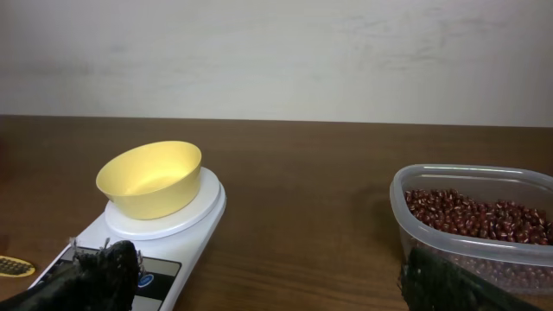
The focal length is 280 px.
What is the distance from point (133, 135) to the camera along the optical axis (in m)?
0.631

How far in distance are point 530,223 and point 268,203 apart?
11.17 inches

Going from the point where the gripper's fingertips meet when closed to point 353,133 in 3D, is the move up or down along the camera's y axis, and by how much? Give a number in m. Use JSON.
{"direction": "up", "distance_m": 0.078}

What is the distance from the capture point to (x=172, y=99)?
2.229 feet

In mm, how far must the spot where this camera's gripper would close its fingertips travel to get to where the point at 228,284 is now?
217

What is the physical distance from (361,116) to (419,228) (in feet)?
1.288

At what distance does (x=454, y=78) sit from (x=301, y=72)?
0.940ft

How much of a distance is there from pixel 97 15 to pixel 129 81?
0.152 m

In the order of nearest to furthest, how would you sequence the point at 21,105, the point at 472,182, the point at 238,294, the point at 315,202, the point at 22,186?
the point at 238,294 → the point at 472,182 → the point at 315,202 → the point at 22,186 → the point at 21,105

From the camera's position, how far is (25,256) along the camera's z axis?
0.337m

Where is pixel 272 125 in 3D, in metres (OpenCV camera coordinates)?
(-0.003, -0.065, 0.623)

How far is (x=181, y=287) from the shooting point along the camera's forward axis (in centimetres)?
26.9

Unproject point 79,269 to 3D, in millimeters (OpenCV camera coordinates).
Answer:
(-49, 29, 70)

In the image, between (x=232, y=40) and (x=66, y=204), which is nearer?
(x=66, y=204)

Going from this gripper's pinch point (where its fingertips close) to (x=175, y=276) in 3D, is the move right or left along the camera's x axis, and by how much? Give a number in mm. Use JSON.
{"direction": "left", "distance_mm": 96}

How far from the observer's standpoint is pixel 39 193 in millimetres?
452

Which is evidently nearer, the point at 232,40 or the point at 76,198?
the point at 76,198

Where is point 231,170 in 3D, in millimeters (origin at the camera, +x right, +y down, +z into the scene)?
(-72, 26, 473)

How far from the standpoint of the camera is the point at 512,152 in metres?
0.457

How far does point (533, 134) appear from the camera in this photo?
19.80 inches

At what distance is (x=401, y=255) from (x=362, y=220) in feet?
0.202

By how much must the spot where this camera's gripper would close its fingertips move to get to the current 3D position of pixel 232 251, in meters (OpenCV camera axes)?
(-0.047, 0.076, 0.225)

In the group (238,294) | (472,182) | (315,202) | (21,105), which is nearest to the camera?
(238,294)

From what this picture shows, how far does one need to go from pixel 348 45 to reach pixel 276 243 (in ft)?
1.313

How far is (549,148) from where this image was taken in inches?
18.07

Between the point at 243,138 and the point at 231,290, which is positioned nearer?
the point at 231,290

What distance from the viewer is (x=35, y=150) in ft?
1.974
